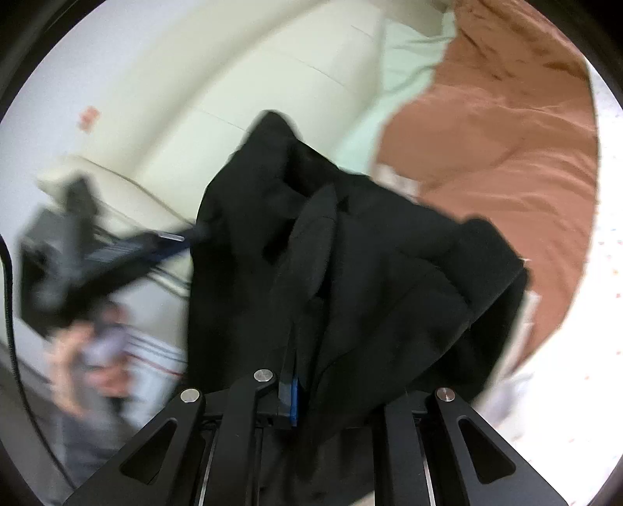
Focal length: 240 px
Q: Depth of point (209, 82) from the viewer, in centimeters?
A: The camera is 40.7 centimeters from point (209, 82).
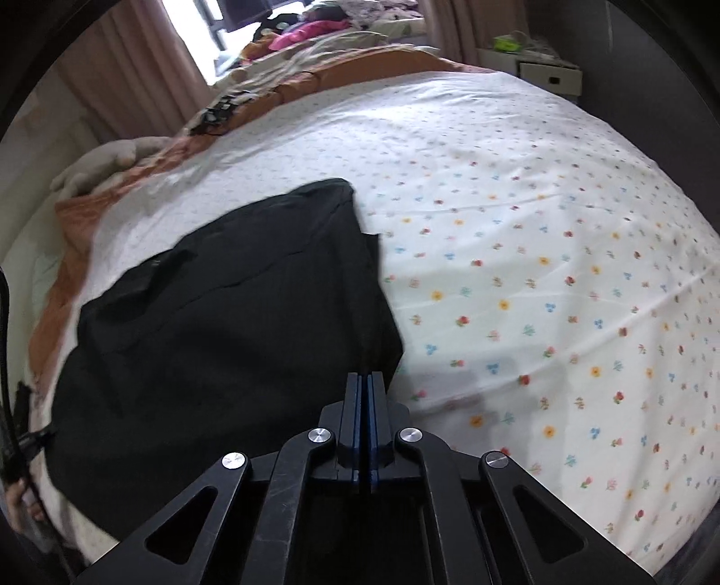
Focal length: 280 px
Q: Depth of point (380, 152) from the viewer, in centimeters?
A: The camera is 33.0 centimeters from point (380, 152).
